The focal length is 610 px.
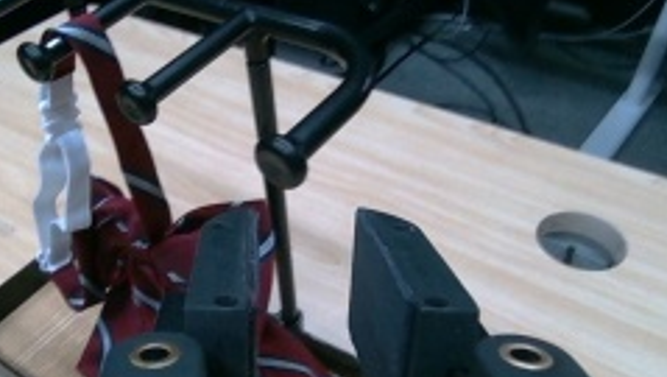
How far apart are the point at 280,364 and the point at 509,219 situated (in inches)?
8.21

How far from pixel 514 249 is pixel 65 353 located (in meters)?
0.263

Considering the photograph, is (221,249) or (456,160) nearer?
(221,249)

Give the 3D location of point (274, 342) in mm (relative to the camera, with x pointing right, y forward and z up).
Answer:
(-23, 232, -60)

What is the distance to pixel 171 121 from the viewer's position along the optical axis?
1.565ft

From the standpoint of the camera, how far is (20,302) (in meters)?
0.320

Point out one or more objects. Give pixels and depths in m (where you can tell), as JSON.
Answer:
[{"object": "dark metal rack", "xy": [224, 23], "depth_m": 0.178}, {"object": "dark red striped bow tie", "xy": [129, 247]}]

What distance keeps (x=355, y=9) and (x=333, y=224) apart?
1385mm

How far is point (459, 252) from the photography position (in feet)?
1.218

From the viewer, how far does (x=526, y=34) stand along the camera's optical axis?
5.272 feet

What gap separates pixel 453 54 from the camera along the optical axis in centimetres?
188.4

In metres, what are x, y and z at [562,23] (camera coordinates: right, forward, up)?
(0.684, 1.988, 0.494)

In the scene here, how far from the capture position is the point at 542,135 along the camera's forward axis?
1584mm

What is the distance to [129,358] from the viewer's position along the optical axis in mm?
66

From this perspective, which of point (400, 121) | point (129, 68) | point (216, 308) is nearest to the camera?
point (216, 308)

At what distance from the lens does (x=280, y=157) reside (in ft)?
0.437

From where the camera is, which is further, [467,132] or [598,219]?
[467,132]

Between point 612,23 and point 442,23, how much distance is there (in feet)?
1.556
